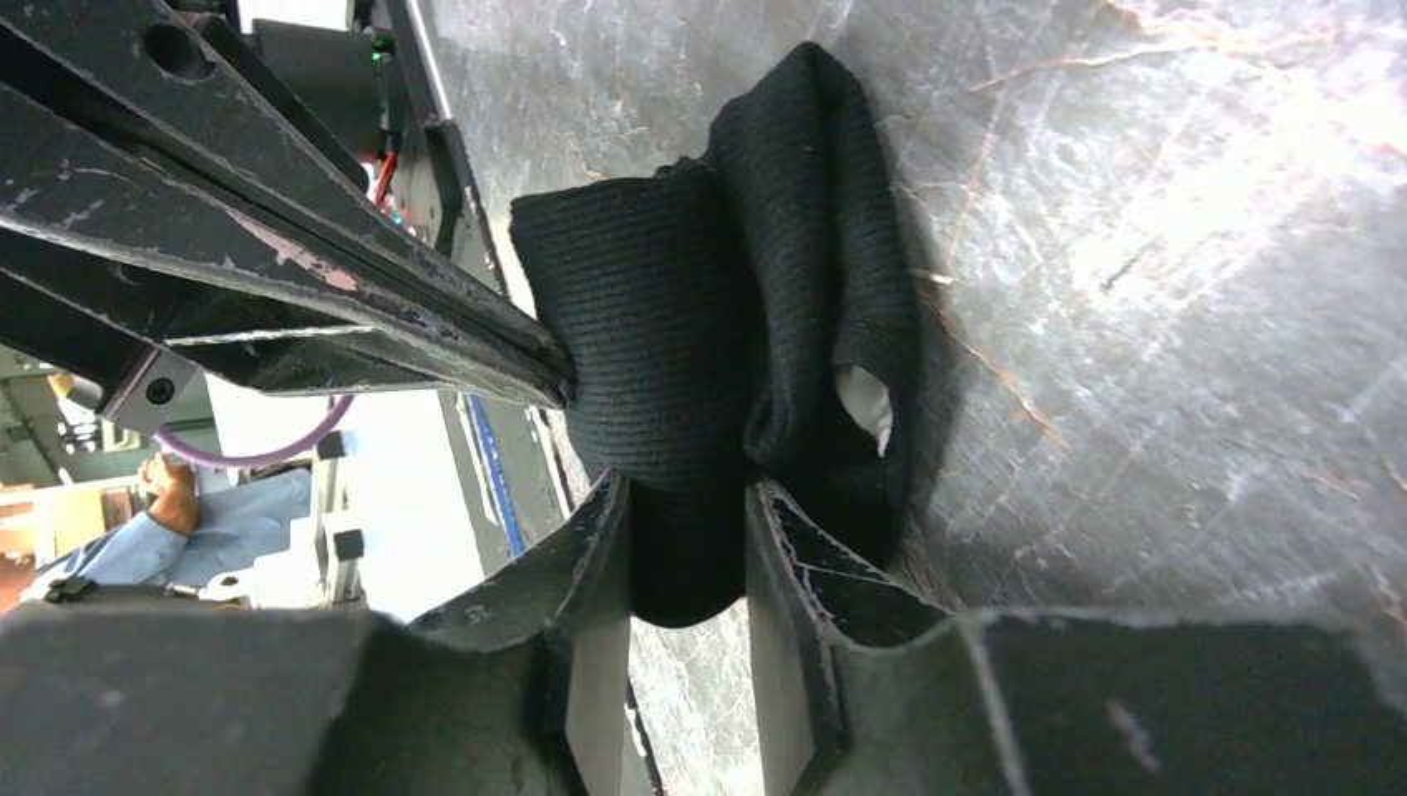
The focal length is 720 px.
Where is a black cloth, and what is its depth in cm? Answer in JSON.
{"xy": [715, 269], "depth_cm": 12.8}
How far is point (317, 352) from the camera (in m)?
0.155
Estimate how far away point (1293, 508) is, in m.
0.080
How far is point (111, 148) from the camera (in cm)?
10.5
